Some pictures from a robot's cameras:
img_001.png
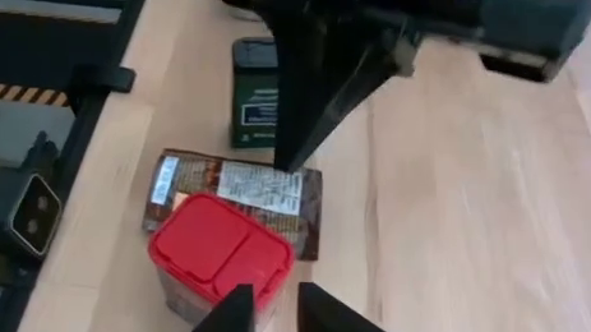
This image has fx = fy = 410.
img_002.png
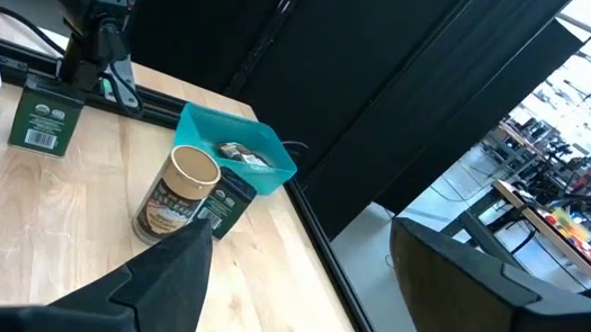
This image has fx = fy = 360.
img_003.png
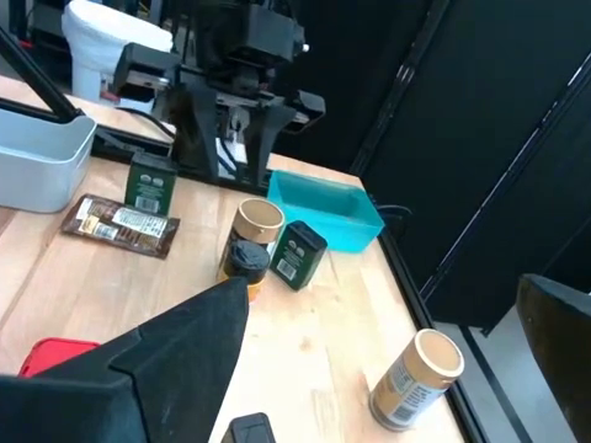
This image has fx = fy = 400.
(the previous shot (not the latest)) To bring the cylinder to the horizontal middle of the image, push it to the right.
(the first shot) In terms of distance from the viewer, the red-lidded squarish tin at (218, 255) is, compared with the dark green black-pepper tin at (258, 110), closer.
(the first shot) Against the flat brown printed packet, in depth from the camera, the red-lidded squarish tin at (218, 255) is closer.
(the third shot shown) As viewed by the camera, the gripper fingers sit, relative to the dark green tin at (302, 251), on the right.
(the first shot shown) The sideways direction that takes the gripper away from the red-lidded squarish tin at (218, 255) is right.
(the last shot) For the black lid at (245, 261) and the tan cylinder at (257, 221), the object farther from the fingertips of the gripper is the tan cylinder.
